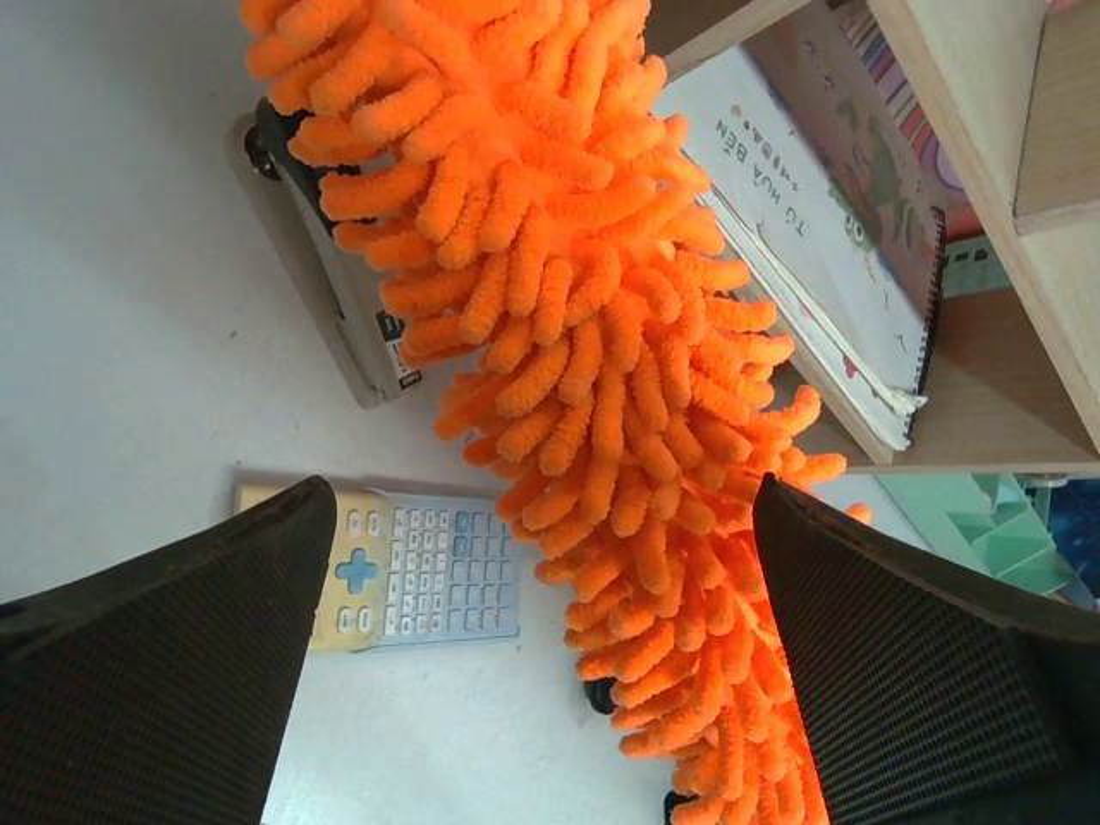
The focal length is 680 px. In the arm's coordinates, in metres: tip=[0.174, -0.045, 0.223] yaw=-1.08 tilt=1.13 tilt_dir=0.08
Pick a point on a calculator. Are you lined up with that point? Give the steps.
Calculator: pixel (421, 566)
Spot straight below the gripper: (249, 486)
Gap right in the picture ≈ 0.081 m
Gap up in the picture ≈ -0.041 m
Picture right, in the arm's axes = (cos(yaw), sin(yaw)) = (cos(-1.08), sin(-1.08)) = (0.471, -0.882)
Picture up, in the arm's axes = (-sin(yaw), cos(yaw)) = (0.882, 0.471)
Move = gap right · picture right + gap up · picture up = 0.081 · (0.471, -0.882) + (-0.041) · (0.882, 0.471) = (0.002, -0.091) m
Target = tip + move = (0.174, -0.045) + (0.002, -0.091) = (0.176, -0.136) m
Distance to move = √(0.002² + (-0.091)²) = 0.091 m
Lined up (within 0.02 m)? 0.091 ≥ 0.02, so no
